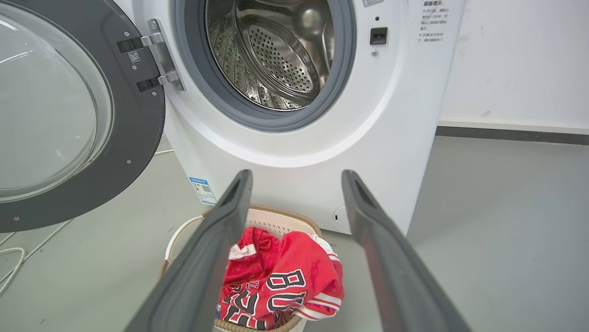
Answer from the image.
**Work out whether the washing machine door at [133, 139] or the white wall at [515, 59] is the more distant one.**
The farther one is the white wall.

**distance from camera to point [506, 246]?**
Its depth is about 0.526 m.

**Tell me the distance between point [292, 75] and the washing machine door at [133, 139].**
Around 0.522 m, point to point.

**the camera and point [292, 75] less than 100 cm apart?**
yes

